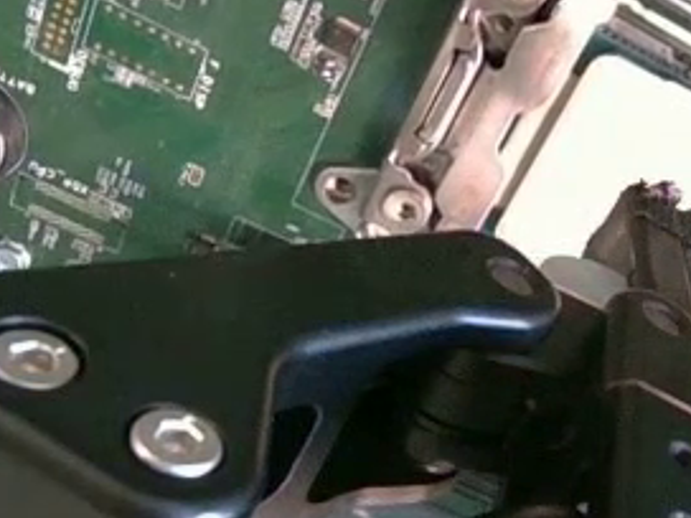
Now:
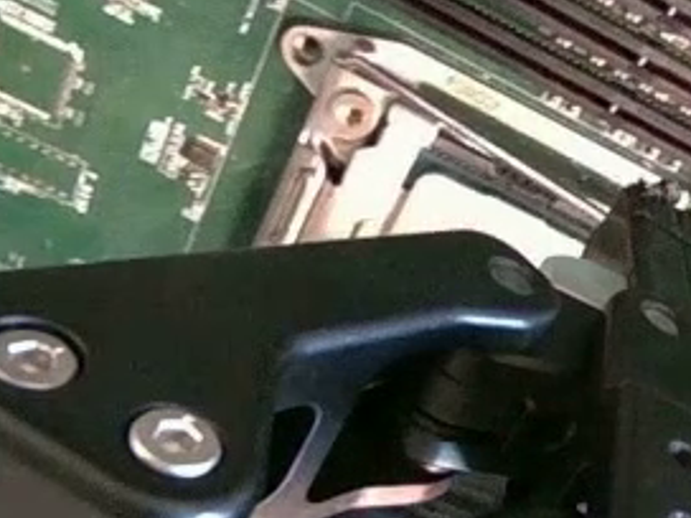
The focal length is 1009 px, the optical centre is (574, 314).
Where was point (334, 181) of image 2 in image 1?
[493, 66]
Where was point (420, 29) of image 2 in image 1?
out of view
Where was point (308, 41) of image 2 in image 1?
out of view
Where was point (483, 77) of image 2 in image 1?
out of view
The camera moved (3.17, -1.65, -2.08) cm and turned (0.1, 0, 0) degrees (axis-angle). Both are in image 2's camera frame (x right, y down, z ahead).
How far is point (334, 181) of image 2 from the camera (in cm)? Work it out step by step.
Same point in image 1: (493, 66)
Lens distortion: small
Without the rotation = (493, 66) rotated by (-0.1, 0, 0) degrees = (493, 68)
Disparity in x = 493 - 334 = 159 px
Pixels from centre = 493 - 574 = -81 px
Depth = (focal length * move right - pixels from centre * move ahead) / disparity = (1009 * 3.17 - (-81) * (-2.08)) / 159 = (3198.53 - 168.48) / 159 = 3030.05 / 159 = 19.1 cm
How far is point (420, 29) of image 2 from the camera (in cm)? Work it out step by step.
Same point in image 1: out of view, so can't triangulate
Depth: about 18.1 cm
